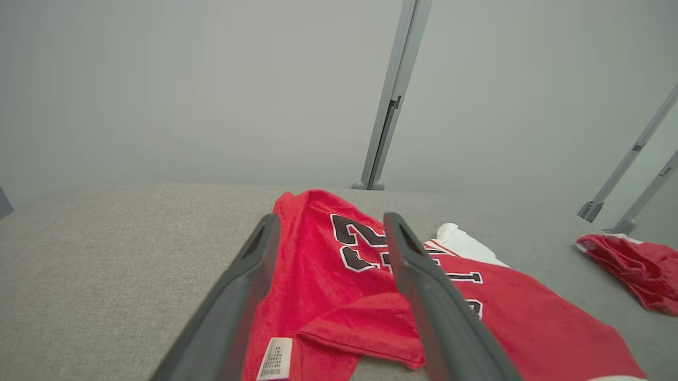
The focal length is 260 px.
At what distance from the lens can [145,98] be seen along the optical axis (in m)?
0.56

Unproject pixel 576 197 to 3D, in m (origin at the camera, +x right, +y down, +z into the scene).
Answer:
(0.953, 0.048, 1.021)

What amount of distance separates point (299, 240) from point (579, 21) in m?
0.93

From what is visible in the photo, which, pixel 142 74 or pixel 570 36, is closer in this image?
pixel 142 74

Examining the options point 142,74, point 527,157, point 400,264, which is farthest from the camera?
point 527,157

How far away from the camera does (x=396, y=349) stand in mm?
212

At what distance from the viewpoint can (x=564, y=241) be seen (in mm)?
440

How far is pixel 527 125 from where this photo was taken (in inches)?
31.66

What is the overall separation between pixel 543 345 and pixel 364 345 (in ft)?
0.55

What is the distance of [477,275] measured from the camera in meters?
0.27

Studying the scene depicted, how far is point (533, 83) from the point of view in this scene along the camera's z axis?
2.410 feet

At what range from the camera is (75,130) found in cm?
56.3

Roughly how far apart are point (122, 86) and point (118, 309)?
526 mm

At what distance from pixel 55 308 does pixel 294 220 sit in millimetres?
227

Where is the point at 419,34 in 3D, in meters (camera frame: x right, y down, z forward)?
(0.195, -0.365, 0.622)

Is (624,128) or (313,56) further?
(624,128)

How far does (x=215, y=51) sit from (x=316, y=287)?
53.8cm

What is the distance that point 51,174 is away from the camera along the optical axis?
599 mm

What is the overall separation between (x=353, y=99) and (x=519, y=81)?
482 mm

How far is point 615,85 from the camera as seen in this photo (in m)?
0.78

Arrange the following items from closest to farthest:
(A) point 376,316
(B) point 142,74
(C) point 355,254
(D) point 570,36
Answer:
(A) point 376,316 → (C) point 355,254 → (B) point 142,74 → (D) point 570,36

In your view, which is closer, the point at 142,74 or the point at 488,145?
the point at 142,74

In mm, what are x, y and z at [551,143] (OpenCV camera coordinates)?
(711, -141, 857)
